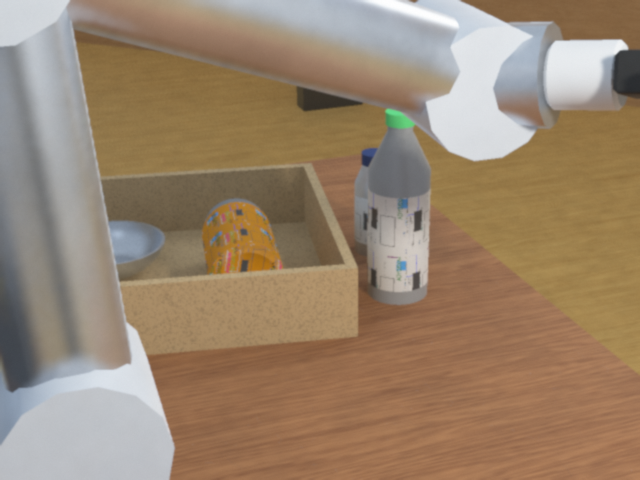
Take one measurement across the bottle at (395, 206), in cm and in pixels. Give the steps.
Physical span ≈ 6.2 cm
Endpoints: (368, 206), (429, 207)
Span in the image = √((429 − 368)² + (207 − 206)²) = 61 px
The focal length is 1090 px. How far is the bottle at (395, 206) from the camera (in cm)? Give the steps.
Distance from the camera = focal length × physical span / span in the image = 1090 × 6.2 / 61 = 110.8 cm
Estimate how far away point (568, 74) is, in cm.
76.6
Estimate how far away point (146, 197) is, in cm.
129.5
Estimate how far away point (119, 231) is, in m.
1.260
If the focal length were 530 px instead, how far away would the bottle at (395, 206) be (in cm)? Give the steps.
Distance from the camera = focal length × physical span / span in the image = 530 × 6.2 / 61 = 53.9 cm
